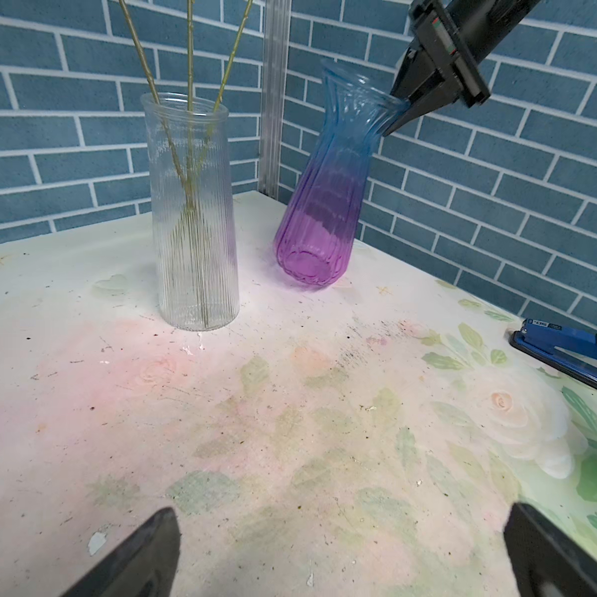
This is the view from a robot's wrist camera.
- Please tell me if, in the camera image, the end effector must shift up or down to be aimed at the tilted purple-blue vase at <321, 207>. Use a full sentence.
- In image space, the end effector points at the tilted purple-blue vase at <321, 207> after moving up.
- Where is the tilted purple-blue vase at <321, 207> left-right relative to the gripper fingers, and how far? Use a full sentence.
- Taken left-right from the claw, the tilted purple-blue vase at <321, 207> is located 3 centimetres left.
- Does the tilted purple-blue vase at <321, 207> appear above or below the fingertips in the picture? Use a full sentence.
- In the picture, the tilted purple-blue vase at <321, 207> is above the fingertips.
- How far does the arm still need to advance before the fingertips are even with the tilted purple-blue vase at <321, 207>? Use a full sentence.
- Projected onto the approach axis, the distance from the fingertips to the tilted purple-blue vase at <321, 207> comes to 35 centimetres.
